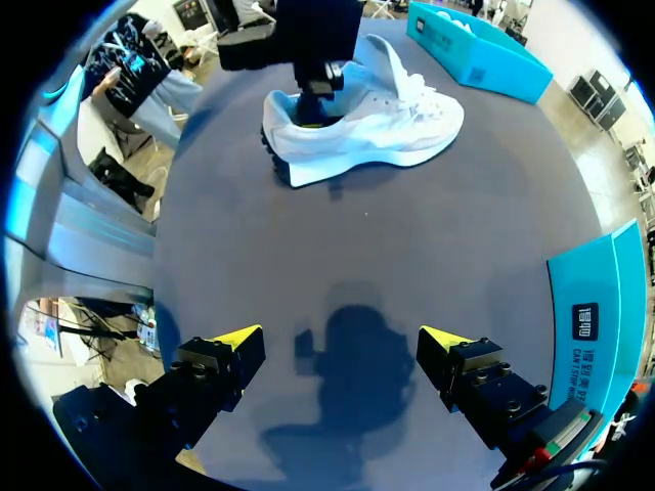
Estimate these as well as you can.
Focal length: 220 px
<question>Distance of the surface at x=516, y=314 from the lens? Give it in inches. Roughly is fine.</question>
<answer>9 inches</answer>
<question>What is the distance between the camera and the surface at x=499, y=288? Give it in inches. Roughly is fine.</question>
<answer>9 inches</answer>
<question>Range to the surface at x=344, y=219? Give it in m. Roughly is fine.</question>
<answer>0.26 meters</answer>
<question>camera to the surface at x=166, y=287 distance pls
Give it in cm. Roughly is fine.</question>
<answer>26 centimeters</answer>
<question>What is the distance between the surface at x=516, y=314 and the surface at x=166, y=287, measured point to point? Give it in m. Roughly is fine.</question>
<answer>0.52 meters</answer>
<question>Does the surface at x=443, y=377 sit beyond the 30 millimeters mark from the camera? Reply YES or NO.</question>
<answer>YES</answer>
